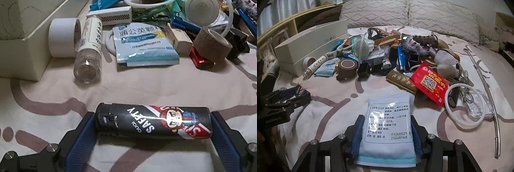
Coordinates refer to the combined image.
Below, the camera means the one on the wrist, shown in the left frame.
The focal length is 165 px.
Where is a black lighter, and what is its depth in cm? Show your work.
Position in the image: (153, 124)
Opposite edges: (153, 138), (154, 105)
Apparent span = √((154 − 153)² + (138 − 105)²) = 33 px
Actual span ≈ 2.2 cm
Distance = focal length × actual span / apparent span = 165 × 2.2 / 33 = 11.0 cm
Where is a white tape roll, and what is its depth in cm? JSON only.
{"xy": [62, 40], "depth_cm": 14.4}
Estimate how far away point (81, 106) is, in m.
0.121
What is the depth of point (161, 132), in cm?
10.1
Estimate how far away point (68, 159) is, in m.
0.065
